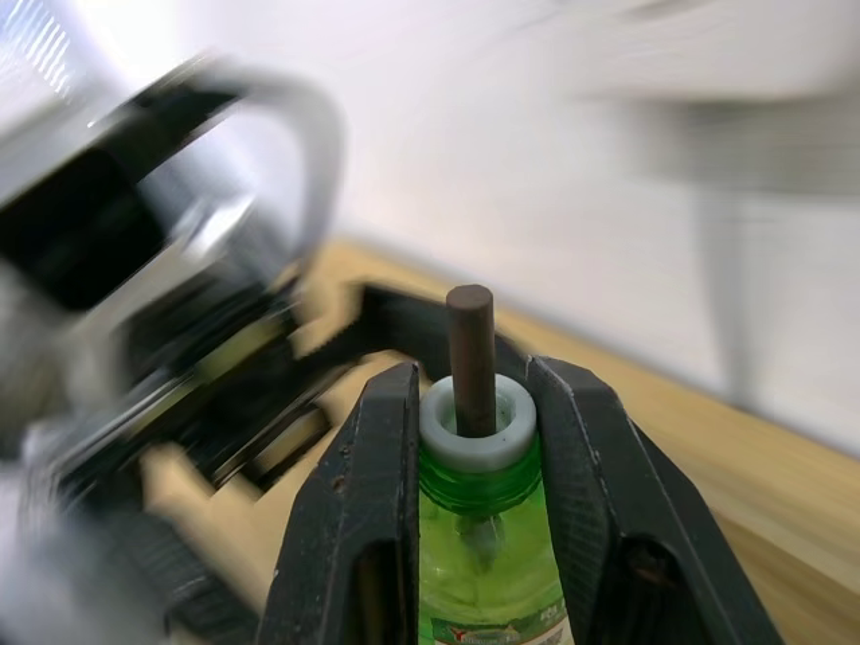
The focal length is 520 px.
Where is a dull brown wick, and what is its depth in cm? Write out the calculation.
Location: (470, 352)
Endpoints: (468, 285), (479, 437)
Size in pixels = √((479 − 468)² + (437 − 285)²) = 152 px
True size ≈ 2.5 cm
Distance from the camera = focal length × true size / size in pixels = 520 × 2.5 / 152 = 8.6 cm
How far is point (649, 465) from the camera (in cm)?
6.6
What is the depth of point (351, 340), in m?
0.155
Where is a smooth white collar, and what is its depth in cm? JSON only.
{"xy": [479, 453], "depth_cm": 8.3}
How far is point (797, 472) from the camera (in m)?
0.242
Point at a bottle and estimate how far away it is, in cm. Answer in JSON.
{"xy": [491, 571], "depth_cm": 9.2}
